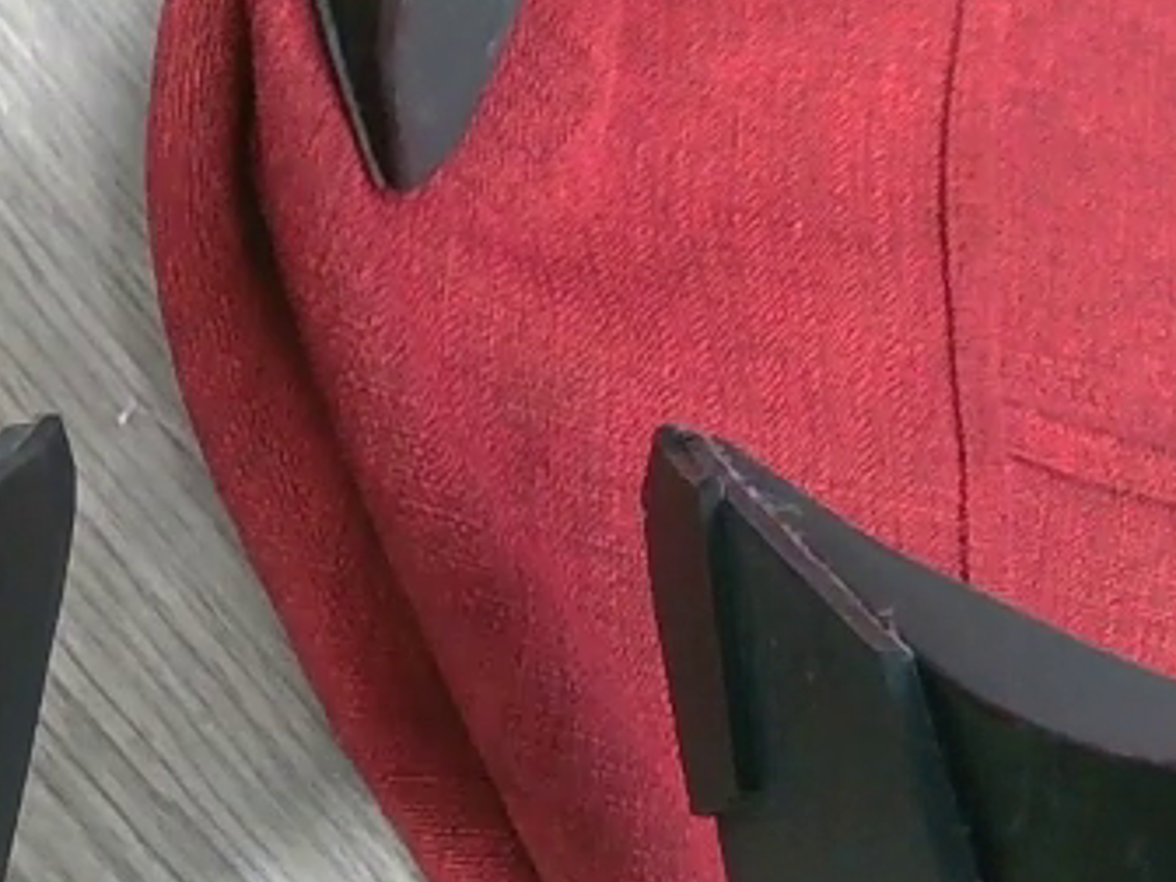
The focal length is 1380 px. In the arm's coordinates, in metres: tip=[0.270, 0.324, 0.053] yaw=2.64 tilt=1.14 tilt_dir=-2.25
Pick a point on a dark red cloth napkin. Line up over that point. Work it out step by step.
Dark red cloth napkin: at (992, 127)
Going straight down, the gripper lands at: (284, 498)
Error right in the picture ~ 0.130 m
Error up in the picture ~ 0.071 m
Picture right, in the arm's axes = (cos(yaw), sin(yaw)) = (cos(2.64), sin(2.64)) = (-0.877, 0.481)
Picture up, in the arm's axes = (-sin(yaw), cos(yaw)) = (-0.481, -0.877)
Move = error right * picture right + error up * picture up = 0.130 * (-0.877, 0.481) + 0.071 * (-0.481, -0.877) = (-0.148, 0.000) m
Goal = tip + move = (0.270, 0.324) + (-0.148, 0.000) = (0.122, 0.324) m
Length of the move = sqrt((-0.148)**2 + 0.000**2) = 0.148 m
Lined up already (within 0.02 m)? 0.148 >= 0.02, so no
